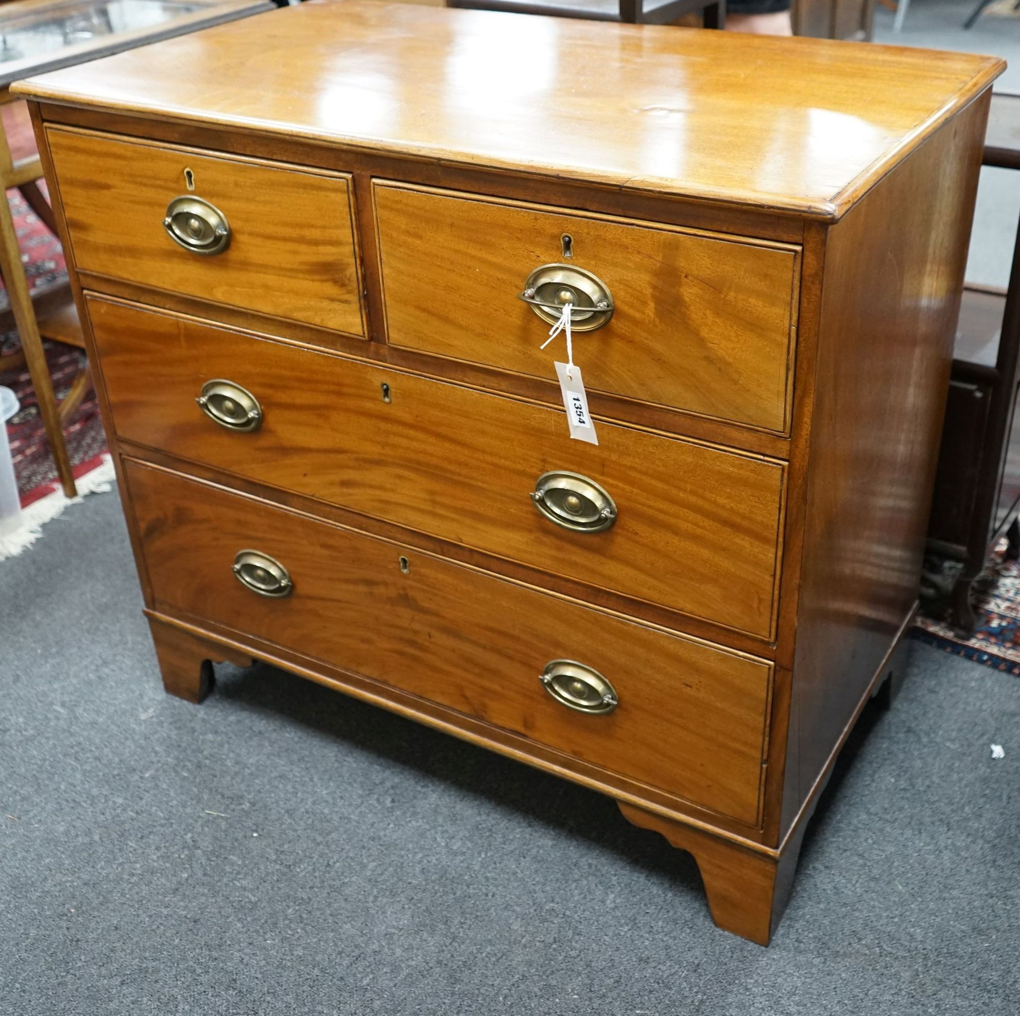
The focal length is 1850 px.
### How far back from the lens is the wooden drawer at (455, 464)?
173.2 centimeters

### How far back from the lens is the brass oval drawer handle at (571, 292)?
155.2 centimeters

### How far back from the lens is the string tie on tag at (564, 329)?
158.1 centimeters

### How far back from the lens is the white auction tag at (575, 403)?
160.7 centimeters

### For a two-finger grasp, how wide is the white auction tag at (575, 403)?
2.1 centimeters

